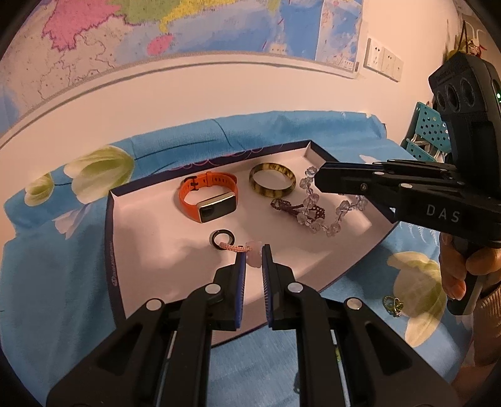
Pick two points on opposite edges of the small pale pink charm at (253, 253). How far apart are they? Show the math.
True size ≈ 2.0 cm
Edge pixels: (252, 267), (254, 241)
Apparent size = sqrt((254 - 252)^2 + (267 - 241)^2) = 26 px
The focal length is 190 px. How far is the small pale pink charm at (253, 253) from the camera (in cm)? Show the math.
Distance from the camera = focal length * true size / apparent size = 190 * 2.0 / 26 = 14.6 cm
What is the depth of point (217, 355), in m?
0.111
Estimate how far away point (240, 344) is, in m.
0.120
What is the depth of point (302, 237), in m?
0.195
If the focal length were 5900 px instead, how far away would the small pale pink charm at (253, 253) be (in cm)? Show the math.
Distance from the camera = focal length * true size / apparent size = 5900 * 2.0 / 26 = 453.8 cm
